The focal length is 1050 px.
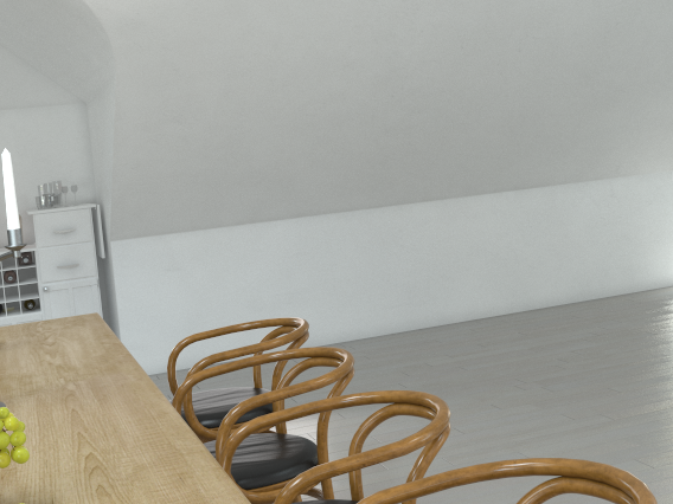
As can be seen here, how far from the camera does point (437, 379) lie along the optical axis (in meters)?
5.99

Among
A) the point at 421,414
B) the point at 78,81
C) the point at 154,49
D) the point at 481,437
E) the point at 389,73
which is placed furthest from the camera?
the point at 78,81

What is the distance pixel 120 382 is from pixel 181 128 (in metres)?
3.57

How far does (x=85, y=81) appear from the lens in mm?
6597

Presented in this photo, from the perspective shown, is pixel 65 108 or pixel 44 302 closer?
pixel 44 302

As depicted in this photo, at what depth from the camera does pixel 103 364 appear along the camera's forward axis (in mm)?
3043

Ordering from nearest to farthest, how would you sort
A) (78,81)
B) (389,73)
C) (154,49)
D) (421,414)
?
(421,414)
(154,49)
(389,73)
(78,81)

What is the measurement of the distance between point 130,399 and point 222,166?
13.5 ft

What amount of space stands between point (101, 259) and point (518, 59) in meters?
3.31

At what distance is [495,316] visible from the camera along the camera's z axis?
7807mm

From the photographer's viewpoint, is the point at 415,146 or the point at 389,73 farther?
the point at 415,146

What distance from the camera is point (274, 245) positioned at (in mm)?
7284

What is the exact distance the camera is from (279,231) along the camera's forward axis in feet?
23.9

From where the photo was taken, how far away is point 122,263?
22.9ft

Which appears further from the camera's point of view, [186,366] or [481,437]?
[186,366]

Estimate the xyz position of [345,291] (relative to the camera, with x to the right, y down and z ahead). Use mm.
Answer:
(64, 276, 7460)

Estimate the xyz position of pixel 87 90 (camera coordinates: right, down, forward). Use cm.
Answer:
(-162, -105, 684)

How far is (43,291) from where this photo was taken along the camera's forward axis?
703cm

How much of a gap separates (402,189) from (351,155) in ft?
2.20

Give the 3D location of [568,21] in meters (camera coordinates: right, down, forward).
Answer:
(1.41, -1.40, 6.26)

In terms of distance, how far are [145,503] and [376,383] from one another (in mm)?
4350

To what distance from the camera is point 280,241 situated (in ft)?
23.9

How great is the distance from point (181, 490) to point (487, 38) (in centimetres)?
485
